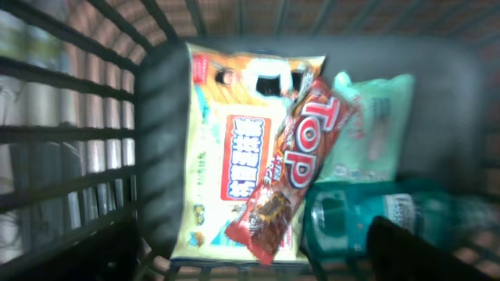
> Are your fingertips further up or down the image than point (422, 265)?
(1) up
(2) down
1
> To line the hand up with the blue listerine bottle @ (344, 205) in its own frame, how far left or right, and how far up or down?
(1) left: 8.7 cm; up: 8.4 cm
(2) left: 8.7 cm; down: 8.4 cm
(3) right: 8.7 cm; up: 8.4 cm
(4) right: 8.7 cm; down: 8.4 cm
4
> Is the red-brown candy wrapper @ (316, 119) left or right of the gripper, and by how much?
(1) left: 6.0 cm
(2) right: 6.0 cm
2
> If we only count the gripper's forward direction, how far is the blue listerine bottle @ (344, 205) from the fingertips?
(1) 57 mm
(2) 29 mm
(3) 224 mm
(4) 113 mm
4
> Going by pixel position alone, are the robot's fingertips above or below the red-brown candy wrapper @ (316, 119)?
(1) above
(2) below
2
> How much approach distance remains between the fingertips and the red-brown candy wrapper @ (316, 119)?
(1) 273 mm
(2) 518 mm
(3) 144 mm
3
